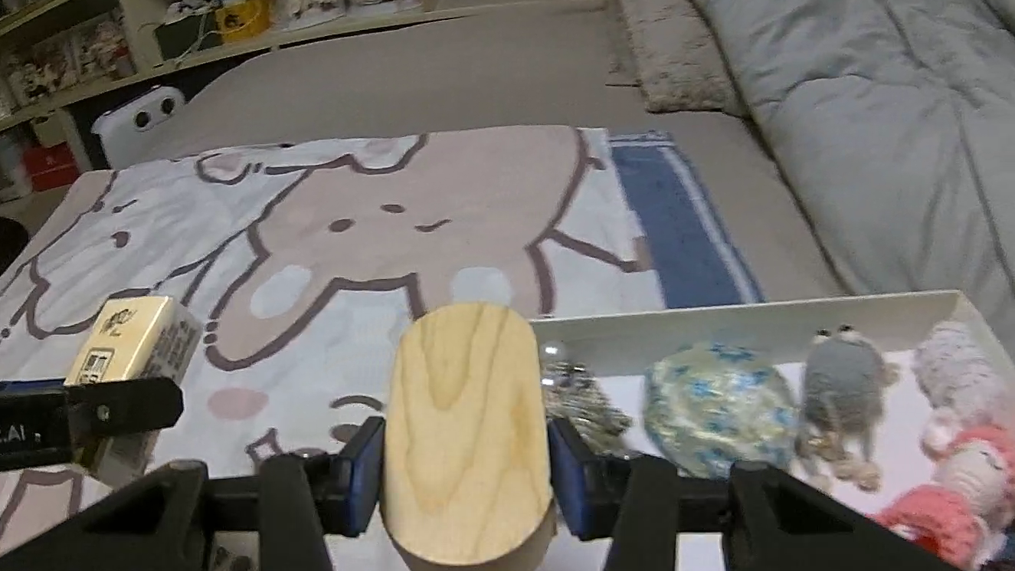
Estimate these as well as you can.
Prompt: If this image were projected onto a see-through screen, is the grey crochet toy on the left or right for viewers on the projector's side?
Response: right

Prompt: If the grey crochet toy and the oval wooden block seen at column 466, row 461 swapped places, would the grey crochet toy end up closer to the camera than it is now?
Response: yes

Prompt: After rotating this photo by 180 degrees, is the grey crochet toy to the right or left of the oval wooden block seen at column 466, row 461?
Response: left

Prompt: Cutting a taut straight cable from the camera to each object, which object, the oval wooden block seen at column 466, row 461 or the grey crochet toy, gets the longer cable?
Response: the grey crochet toy

